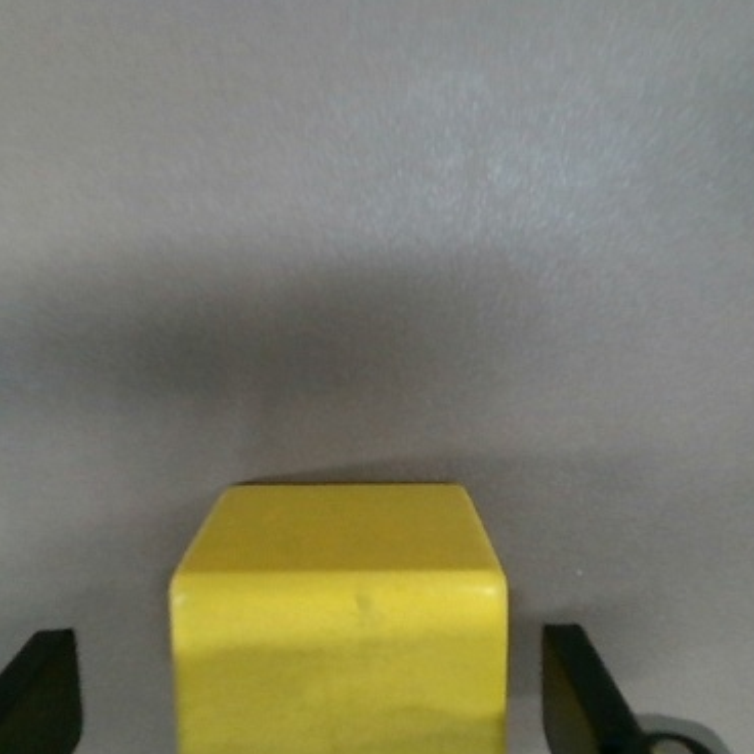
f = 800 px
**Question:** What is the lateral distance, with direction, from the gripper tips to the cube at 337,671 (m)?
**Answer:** 0.006 right

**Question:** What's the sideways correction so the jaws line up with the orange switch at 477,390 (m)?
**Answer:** orange switch not visible

